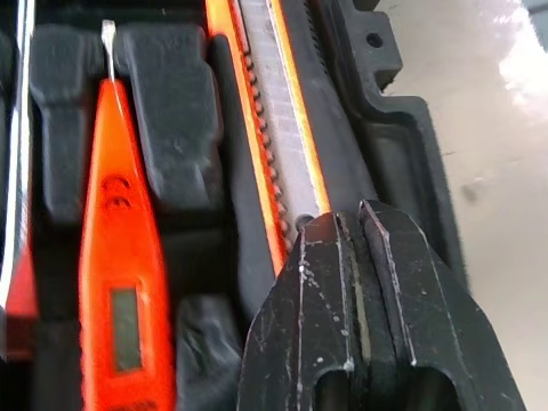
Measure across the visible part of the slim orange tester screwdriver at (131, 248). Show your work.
Physical size ≈ 1.6 cm
Opposite edges: (82, 250), (160, 247)
Apparent size = √((160 - 82)² + (250 - 247)²) = 78 px
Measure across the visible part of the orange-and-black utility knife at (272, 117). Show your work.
Physical size ≈ 3.0 cm
Opposite edges: (225, 124), (343, 109)
Apparent size = √((343 - 225)² + (124 - 109)²) = 119 px
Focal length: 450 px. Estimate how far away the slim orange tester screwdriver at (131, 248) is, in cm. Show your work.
Distance = focal length × physical size / apparent size = 450 × 1.6 / 78 = 9.2 cm
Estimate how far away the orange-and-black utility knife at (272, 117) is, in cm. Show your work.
Distance = focal length × physical size / apparent size = 450 × 3.0 / 119 = 11.3 cm
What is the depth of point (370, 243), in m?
0.09
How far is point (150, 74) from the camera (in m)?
0.11
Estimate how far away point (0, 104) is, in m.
0.10
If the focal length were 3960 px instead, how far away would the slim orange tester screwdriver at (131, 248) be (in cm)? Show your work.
Distance = focal length × physical size / apparent size = 3960 × 1.6 / 78 = 81.2 cm
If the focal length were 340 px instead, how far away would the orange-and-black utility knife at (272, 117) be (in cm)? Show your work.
Distance = focal length × physical size / apparent size = 340 × 3.0 / 119 = 8.6 cm
